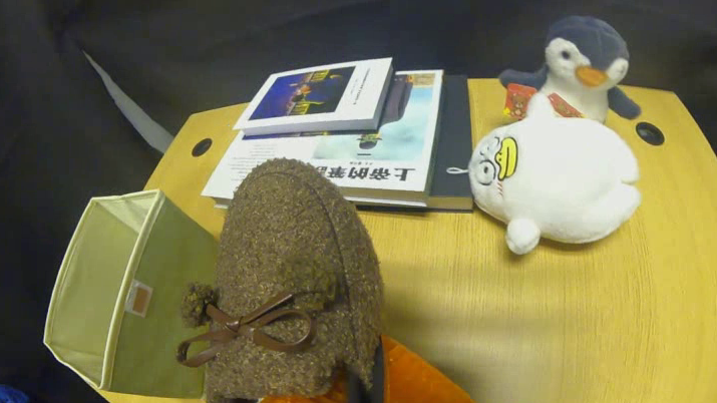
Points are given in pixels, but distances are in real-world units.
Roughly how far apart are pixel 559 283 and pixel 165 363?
1.549 ft

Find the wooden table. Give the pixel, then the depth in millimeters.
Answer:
(620, 318), 252 millimeters

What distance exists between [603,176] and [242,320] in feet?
1.05

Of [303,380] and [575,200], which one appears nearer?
[303,380]

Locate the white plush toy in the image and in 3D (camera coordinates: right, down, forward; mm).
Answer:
(560, 183), at (190, -21, 270)

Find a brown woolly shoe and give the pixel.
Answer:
(292, 279)

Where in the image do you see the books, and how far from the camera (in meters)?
(348, 138), 0.434 meters

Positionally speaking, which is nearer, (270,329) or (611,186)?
(270,329)

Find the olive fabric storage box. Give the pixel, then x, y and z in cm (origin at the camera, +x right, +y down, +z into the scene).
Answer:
(126, 310), at (-24.4, 12.7, 26.4)

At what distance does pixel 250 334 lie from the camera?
0.349 ft

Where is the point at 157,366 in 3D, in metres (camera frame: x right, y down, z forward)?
(-0.238, 0.218, 0.286)

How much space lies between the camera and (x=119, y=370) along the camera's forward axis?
0.23m

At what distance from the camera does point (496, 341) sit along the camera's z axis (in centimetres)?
29.6

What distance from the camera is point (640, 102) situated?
1.311ft

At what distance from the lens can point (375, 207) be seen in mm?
445

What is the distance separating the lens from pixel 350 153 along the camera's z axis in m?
0.41

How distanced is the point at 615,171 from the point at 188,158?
786 millimetres

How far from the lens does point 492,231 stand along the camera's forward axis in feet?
1.22

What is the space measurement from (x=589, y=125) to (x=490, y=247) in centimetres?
19.4

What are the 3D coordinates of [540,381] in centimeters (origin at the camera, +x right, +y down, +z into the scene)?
(18.5, 21.1, 25.1)

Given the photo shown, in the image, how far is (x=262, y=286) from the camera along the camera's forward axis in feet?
0.39

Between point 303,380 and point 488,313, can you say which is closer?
point 303,380
